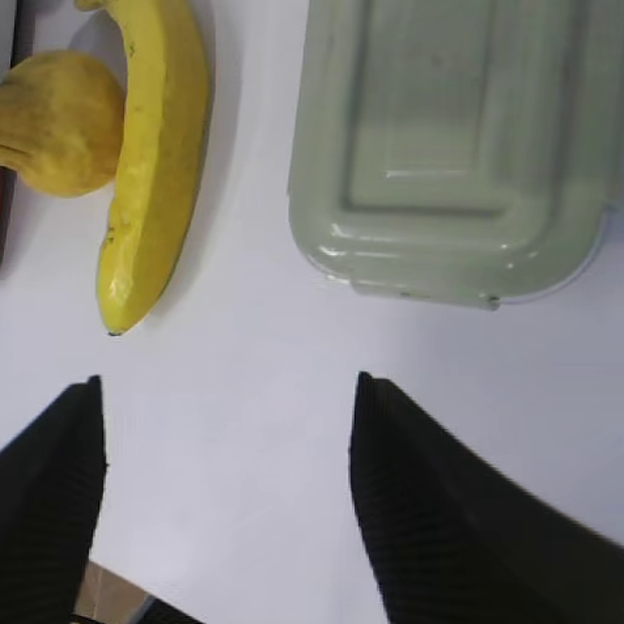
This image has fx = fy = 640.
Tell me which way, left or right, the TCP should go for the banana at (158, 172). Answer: Left.
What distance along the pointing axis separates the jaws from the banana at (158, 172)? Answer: 7.8 in.
